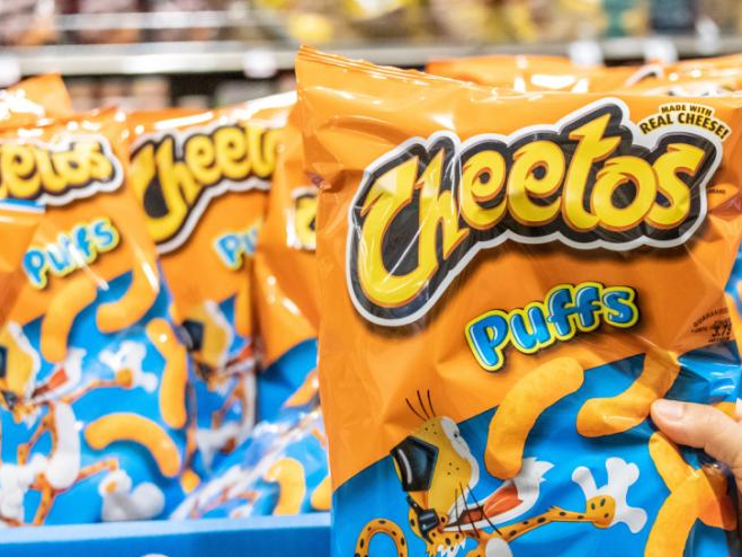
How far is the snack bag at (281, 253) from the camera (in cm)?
121.3
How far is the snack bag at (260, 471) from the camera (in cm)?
105.9
